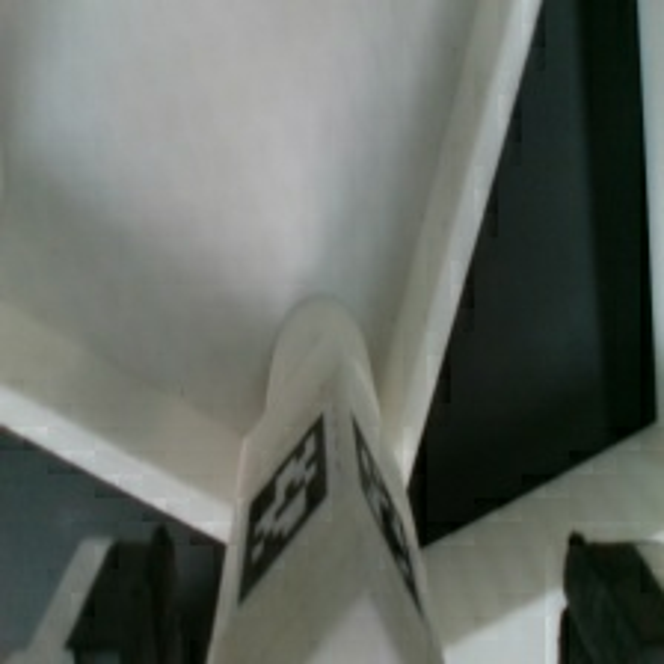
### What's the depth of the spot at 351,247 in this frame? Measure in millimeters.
148

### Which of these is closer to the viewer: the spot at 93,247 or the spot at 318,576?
spot at 318,576

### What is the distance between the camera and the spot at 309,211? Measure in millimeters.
145

